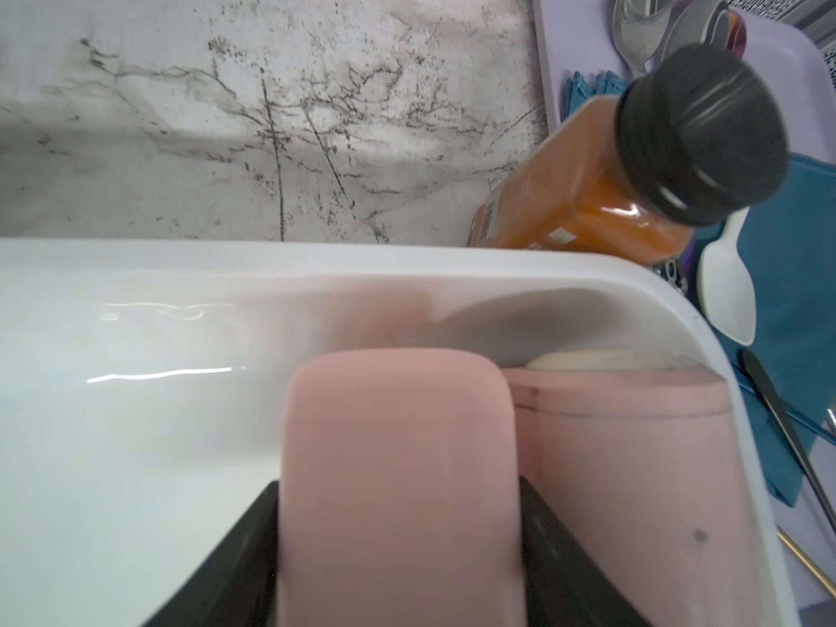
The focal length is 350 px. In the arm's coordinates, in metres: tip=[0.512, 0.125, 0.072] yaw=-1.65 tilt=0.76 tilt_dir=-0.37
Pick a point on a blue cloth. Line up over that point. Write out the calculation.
Blue cloth: pixel (800, 238)
Where the gripper would land: (361, 467)
Gap right in the image ~ 0.298 m
Gap up in the image ~ 0.129 m
Image right, in the arm's axes = (cos(yaw), sin(yaw)) = (cos(-1.65), sin(-1.65)) = (-0.079, -0.997)
Image up, in the arm's axes = (-sin(yaw), cos(yaw)) = (0.997, -0.079)
Move = gap right * image right + gap up * image up = 0.298 * (-0.079, -0.997) + 0.129 * (0.997, -0.079) = (0.105, -0.307) m
Target = tip + move = (0.512, 0.125) + (0.105, -0.307) = (0.617, -0.182) m
Distance to move = sqrt(0.105**2 + (-0.307)**2) = 0.324 m
Lined up already (within 0.02 m)? 0.324 >= 0.02, so no
